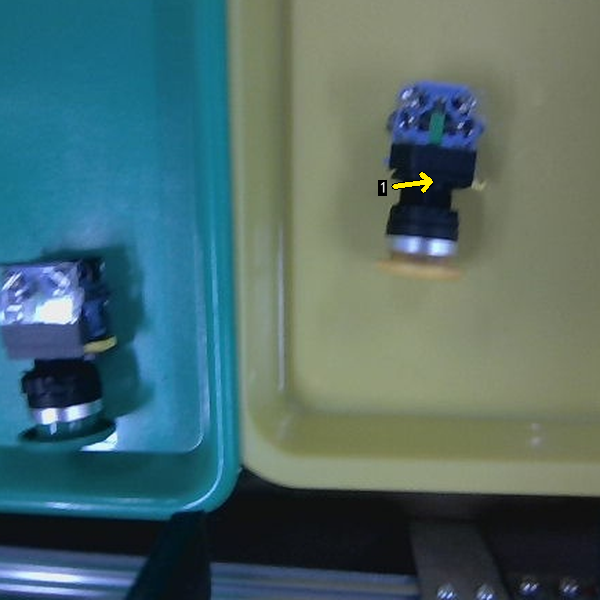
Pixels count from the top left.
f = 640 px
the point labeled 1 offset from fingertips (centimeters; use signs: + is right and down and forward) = (+2, -9, +9)
